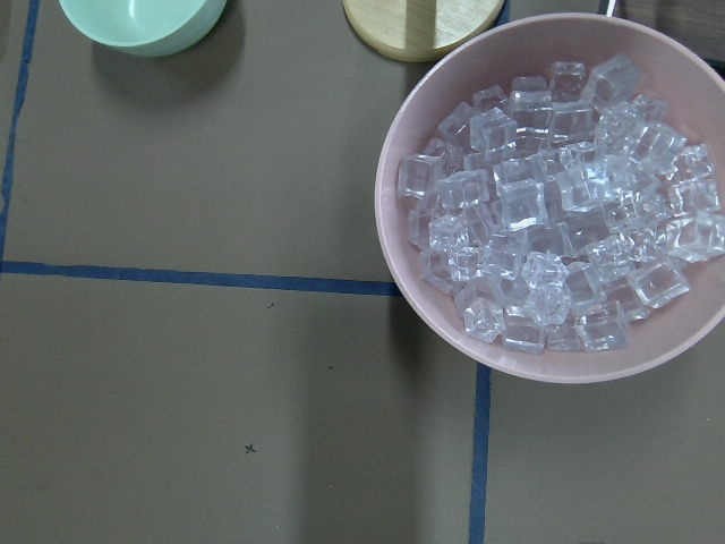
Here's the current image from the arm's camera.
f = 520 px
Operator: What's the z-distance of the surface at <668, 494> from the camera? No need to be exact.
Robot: 34 centimeters
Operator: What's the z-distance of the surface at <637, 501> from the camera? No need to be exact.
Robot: 35 centimeters
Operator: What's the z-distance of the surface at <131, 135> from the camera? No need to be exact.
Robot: 43 centimeters
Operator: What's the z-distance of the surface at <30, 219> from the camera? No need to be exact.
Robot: 44 centimeters
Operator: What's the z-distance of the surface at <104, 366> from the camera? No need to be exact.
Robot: 41 centimeters
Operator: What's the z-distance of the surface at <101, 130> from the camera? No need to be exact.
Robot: 44 centimeters
